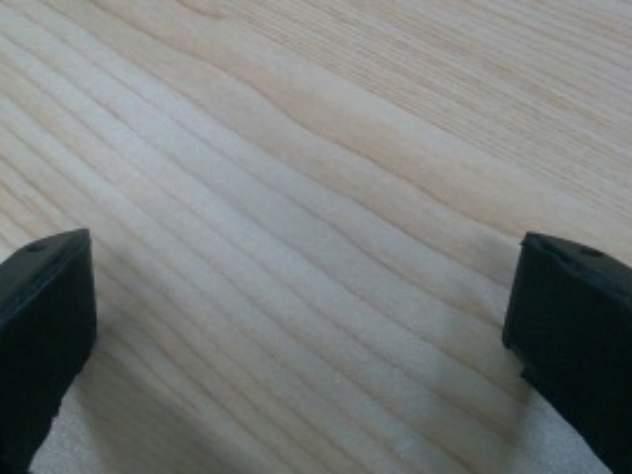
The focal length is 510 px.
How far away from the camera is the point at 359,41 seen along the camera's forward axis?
14.8 cm

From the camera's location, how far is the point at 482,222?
0.122m

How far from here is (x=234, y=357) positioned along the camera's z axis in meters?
0.098

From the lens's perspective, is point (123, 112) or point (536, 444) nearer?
point (536, 444)

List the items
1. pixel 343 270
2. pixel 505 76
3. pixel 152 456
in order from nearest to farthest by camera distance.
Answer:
pixel 152 456 < pixel 343 270 < pixel 505 76

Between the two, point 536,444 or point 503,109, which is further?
point 503,109

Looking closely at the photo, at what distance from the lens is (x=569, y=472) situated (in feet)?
0.294

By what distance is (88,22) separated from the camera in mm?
142

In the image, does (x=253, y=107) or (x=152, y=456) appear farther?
(x=253, y=107)

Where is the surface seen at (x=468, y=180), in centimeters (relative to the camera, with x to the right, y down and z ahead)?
(3.6, -1.4, 12.8)

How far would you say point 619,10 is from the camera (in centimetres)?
16.0

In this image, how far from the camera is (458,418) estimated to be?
94 millimetres

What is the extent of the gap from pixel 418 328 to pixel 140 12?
0.387 feet

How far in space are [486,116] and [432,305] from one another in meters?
0.058

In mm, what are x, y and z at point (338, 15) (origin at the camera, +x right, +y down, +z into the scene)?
(6, -65, 152)

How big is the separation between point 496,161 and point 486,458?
0.071m

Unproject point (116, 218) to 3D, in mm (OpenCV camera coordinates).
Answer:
(-46, -4, 114)

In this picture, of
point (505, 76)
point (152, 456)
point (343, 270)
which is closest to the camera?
point (152, 456)

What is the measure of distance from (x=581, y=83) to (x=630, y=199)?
0.122 feet

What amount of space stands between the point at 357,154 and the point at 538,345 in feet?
0.196

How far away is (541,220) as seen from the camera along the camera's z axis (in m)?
0.124

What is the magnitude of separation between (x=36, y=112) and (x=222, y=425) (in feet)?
0.313

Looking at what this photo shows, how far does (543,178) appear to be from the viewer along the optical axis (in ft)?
0.429
